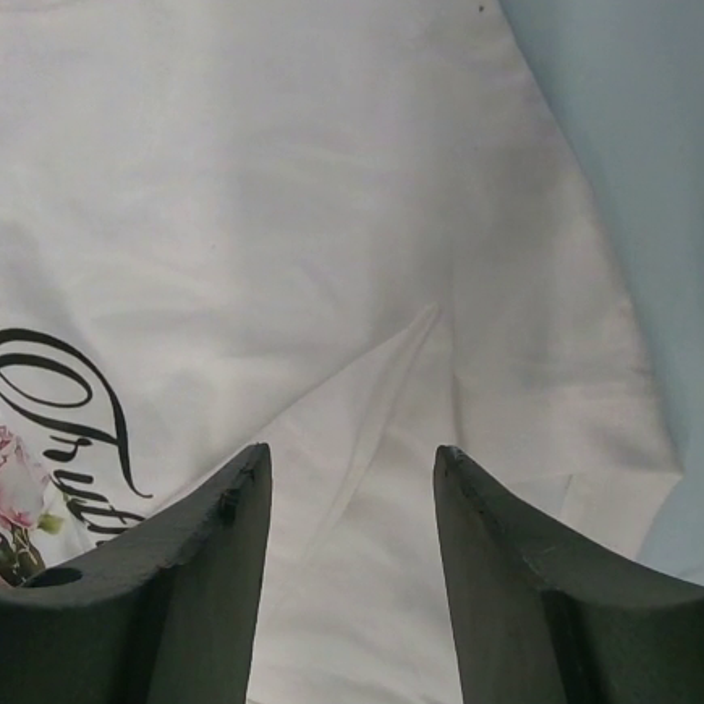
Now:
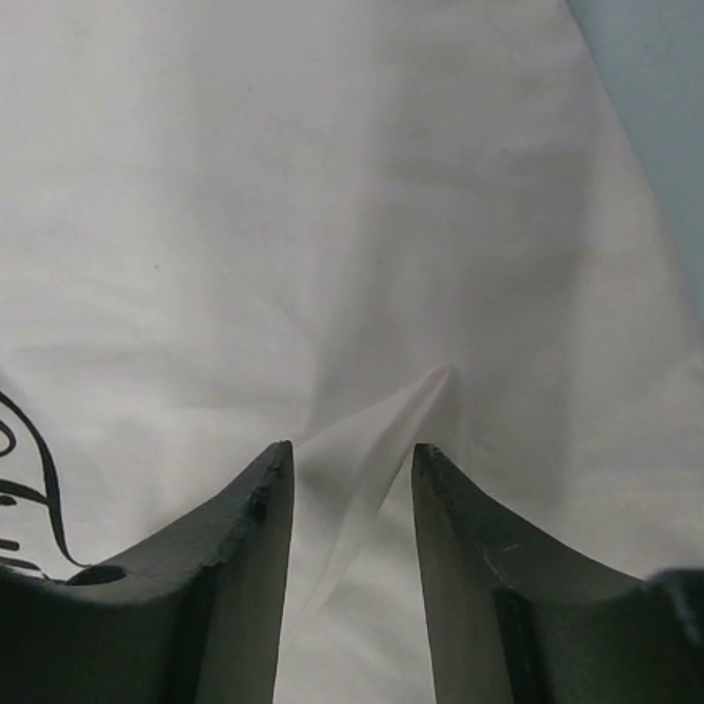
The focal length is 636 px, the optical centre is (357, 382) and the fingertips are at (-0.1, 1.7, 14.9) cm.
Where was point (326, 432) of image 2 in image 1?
[342, 370]
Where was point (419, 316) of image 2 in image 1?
[412, 273]
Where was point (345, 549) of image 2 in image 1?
[359, 468]
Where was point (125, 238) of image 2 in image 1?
[189, 225]
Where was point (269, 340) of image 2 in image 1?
[299, 300]
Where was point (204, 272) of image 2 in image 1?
[250, 249]
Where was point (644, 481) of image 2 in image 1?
[587, 392]
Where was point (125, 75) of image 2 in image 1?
[194, 100]
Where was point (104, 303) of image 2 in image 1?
[169, 277]
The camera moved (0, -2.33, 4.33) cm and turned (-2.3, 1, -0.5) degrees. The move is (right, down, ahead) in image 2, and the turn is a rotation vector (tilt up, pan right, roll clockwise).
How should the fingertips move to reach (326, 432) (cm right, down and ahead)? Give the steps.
In image 1: (342, 370)
Lens distortion: small
With the camera's turn undone = (342, 370) rotated by (2.3, -1, 0.5) degrees = (331, 344)
Parallax in y = 344 - 432 = -88 px
Pixels from centre = 344 - 382 = -38 px
Depth = (focal length * move down - pixels from centre * move ahead) / parallax = (636 * (-2.33) - (-38) * 4.33) / (-88) = (-1481.88 - (-164.54)) / (-88) = -1317.34 / (-88) = 15.0 cm
Right of the camera = (x - centre x) * depth / focal length = (326 - 357) * 15.0 / 636 = -0.7 cm
Down from the camera = (y - centre y) * depth / focal length = (432 - 382) * 15.0 / 636 = 1.2 cm
Offset = (right, down, depth) - fingertips = (-0.7, 1.2, 15.0) - (-0.1, 1.7, 14.9) = (-0.6, -0.5, 0.1) cm
Between the fingers? yes
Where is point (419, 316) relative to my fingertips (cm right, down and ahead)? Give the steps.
In image 1: (412, 273)
Lens distortion: small
With the camera's turn undone = (412, 273) rotated by (2.3, -1, 0.5) degrees = (402, 247)
Parallax in y = 247 - 316 = -69 px
Pixels from centre = 247 - 382 = -135 px
Depth = (focal length * move down - pixels from centre * move ahead) / parallax = (636 * (-2.33) - (-135) * 4.33) / (-69) = (-1481.88 - (-584.55)) / (-69) = -897.33 / (-69) = 13.0 cm
Right of the camera = (x - centre x) * depth / focal length = (419 - 357) * 13.0 / 636 = 1.3 cm
Down from the camera = (y - centre y) * depth / focal length = (316 - 382) * 13.0 / 636 = -1.3 cm
Offset = (right, down, depth) - fingertips = (1.3, -1.3, 13.0) - (-0.1, 1.7, 14.9) = (1.4, -3.0, -1.9) cm
Between the fingers? no
